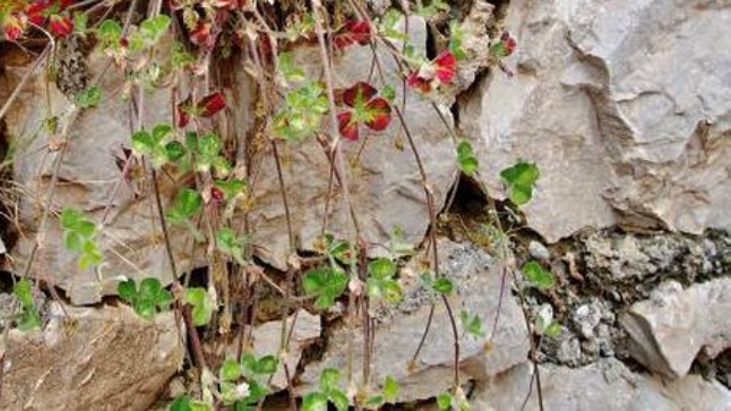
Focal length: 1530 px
Distance of the gray rock at <131, 201> from the lens? Answer: 83.7cm.
So how far away from us is pixel <710, 13> in this picture? Answer: 96.1cm.
How far away does pixel <708, 116> sit from the point where this was shot? Answer: 95.6cm.
So how far away from us is pixel <498, 10> in this picture? Answer: 93.3cm.
how far is it the gray rock at <131, 201> to pixel <594, 250> Answer: 30.7cm.
How far into the scene is pixel <594, 250>, counting from the camera? Answer: 95.2cm.
